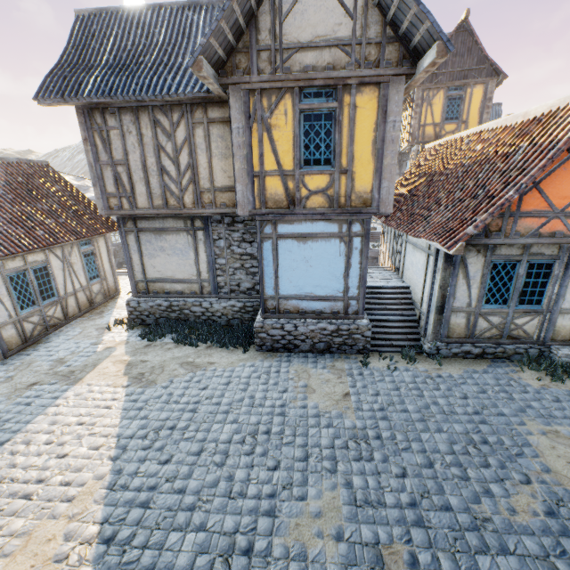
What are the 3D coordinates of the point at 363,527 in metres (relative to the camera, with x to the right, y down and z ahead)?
(1.14, 3.52, 4.13)

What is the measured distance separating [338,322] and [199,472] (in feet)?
16.1

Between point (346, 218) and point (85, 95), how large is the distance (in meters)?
7.44

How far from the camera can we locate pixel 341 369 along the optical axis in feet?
25.3

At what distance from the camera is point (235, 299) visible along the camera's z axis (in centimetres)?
1000

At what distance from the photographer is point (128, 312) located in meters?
10.4

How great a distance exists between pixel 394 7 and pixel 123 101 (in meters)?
6.79

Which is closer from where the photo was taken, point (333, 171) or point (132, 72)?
point (333, 171)

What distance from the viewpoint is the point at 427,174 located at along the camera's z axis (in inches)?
428

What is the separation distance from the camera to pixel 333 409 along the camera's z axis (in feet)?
20.8

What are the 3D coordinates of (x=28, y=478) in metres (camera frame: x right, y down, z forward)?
(-4.45, 3.37, 4.96)

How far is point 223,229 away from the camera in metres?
9.30

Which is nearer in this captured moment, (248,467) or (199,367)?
(248,467)

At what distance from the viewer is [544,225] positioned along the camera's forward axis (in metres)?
6.42

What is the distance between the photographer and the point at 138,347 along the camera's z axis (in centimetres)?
901

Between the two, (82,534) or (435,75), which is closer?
(82,534)

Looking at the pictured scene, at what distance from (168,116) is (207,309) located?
5975 millimetres

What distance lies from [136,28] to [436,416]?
517 inches

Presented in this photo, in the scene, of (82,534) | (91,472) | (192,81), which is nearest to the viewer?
(82,534)

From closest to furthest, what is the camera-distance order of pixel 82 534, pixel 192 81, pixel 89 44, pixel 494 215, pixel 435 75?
pixel 82 534 < pixel 494 215 < pixel 192 81 < pixel 89 44 < pixel 435 75

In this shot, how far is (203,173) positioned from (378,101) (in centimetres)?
494

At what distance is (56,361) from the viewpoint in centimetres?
840

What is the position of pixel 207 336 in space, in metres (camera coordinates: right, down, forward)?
(-2.51, 1.67, 9.30)
